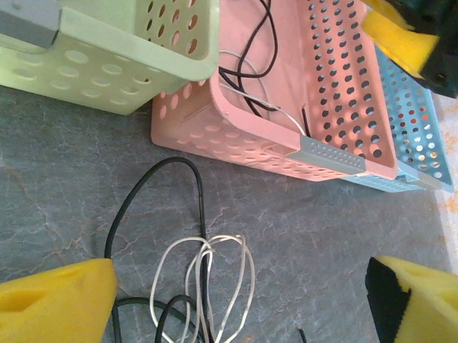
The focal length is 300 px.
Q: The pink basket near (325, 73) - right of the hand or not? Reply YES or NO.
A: YES
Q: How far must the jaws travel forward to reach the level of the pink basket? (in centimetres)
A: about 27.9 cm
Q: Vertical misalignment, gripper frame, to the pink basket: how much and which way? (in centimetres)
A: up 1.7 cm
